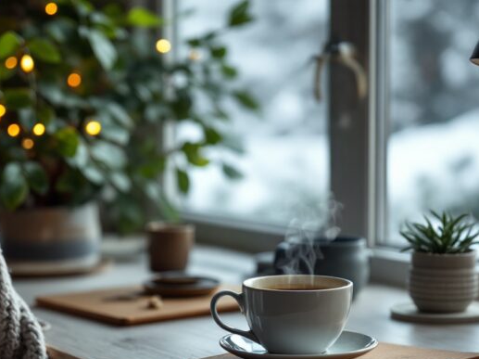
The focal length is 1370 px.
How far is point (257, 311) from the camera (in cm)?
138.0
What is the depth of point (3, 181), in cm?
192.7
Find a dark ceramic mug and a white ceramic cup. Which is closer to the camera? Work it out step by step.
Dark ceramic mug: at (328, 259), depth ≈ 172.7 cm
White ceramic cup: at (291, 312), depth ≈ 136.0 cm
Depths: 136.0 < 172.7
Answer: white ceramic cup
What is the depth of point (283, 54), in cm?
228.1
